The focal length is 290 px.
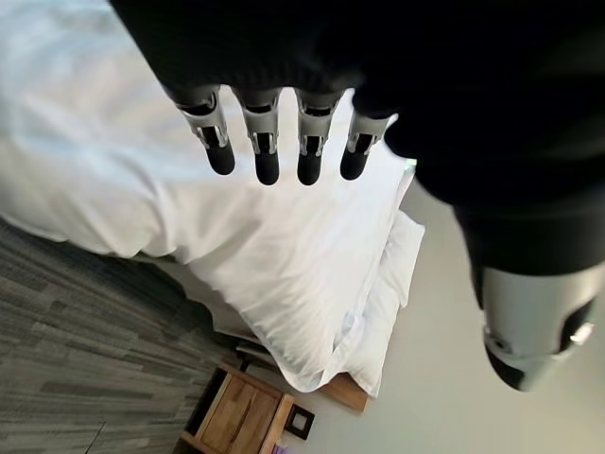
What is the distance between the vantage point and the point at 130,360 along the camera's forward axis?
101.3 centimetres

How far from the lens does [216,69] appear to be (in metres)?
0.078

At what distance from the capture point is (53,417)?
81.6 centimetres

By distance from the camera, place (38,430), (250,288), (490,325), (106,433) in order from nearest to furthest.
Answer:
1. (490,325)
2. (250,288)
3. (38,430)
4. (106,433)

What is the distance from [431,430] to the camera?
60.74 inches

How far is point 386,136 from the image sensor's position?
8.8 cm

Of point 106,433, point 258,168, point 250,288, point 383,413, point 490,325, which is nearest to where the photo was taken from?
point 490,325

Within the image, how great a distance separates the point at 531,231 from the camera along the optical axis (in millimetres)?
105

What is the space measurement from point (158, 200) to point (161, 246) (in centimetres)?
5.3

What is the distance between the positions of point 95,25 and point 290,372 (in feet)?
3.379

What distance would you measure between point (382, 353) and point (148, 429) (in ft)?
3.826

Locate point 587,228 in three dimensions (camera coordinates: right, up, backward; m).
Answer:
(0.096, 0.005, -0.102)

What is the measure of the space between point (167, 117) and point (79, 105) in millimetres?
68

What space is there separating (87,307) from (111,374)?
0.912 feet

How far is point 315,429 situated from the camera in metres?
1.608

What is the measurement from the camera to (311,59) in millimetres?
70

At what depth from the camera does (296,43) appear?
2.66 inches

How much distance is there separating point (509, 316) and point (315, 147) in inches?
4.92

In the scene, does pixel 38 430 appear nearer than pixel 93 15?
No

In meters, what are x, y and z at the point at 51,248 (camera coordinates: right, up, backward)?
(-0.604, -0.010, -0.698)

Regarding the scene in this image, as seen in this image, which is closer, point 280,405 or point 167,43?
point 167,43

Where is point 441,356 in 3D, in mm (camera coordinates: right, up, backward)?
(759, -642, -1703)

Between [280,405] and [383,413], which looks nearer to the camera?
[280,405]
